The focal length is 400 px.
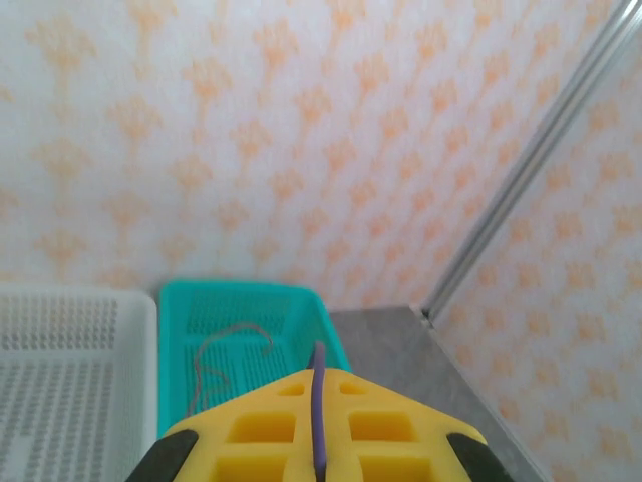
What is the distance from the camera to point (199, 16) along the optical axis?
41.5 cm

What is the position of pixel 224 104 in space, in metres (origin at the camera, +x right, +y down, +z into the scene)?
(-0.113, -0.168, 0.483)

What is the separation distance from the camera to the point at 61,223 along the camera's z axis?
19.33 inches

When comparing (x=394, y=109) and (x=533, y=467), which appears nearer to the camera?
(x=394, y=109)

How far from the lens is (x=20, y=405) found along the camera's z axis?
1.574ft

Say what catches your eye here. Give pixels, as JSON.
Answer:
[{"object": "single purple strand", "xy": [318, 403]}]

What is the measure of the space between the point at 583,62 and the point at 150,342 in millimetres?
826

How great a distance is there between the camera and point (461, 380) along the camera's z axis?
31.34 inches

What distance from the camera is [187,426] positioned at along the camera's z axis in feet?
0.217

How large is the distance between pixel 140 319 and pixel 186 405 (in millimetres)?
136

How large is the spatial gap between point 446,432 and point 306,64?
1.640ft

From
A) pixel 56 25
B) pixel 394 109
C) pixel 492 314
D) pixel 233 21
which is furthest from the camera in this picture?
pixel 492 314

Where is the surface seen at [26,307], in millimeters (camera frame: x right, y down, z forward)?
(-377, 86, 509)

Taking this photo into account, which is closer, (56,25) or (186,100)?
(56,25)

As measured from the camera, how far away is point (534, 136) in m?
0.750

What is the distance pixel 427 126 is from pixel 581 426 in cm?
59.3

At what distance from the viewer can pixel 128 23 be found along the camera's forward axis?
0.394 metres

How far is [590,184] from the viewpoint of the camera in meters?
0.692
